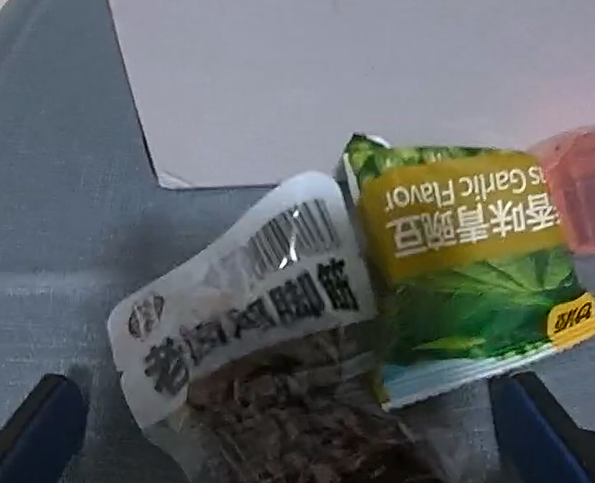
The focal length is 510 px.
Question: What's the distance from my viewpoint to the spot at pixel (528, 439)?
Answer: Depth: 8.9 centimetres.

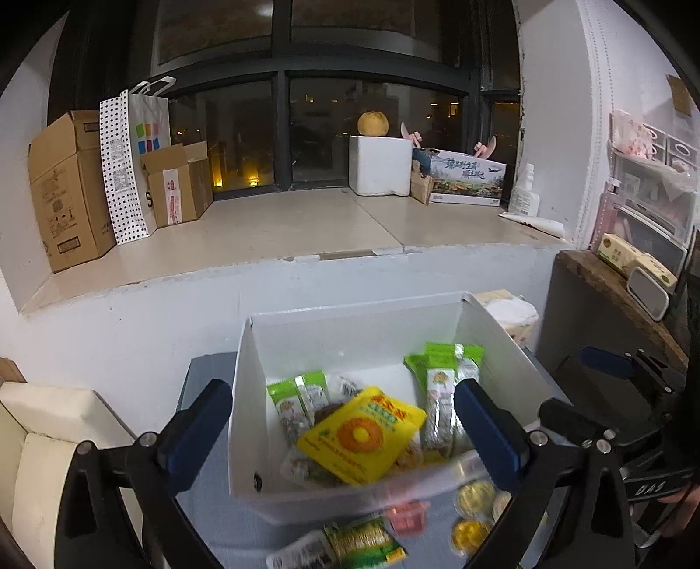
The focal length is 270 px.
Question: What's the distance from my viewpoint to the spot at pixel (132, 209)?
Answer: Depth: 48.4 centimetres.

